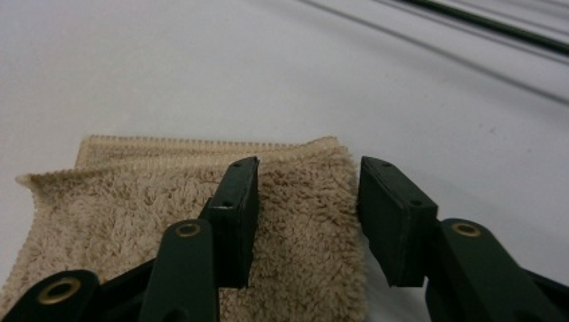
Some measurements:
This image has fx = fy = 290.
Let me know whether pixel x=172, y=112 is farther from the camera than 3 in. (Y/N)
Y
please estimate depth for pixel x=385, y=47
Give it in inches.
It's 6.0 in away.
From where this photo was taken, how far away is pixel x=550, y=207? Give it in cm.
Approximately 10.9 cm.
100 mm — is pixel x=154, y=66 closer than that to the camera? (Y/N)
N
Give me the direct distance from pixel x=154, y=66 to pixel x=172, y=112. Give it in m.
Roughly 0.039 m in a straight line.
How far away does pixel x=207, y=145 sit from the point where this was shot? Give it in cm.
Approximately 14.0 cm.
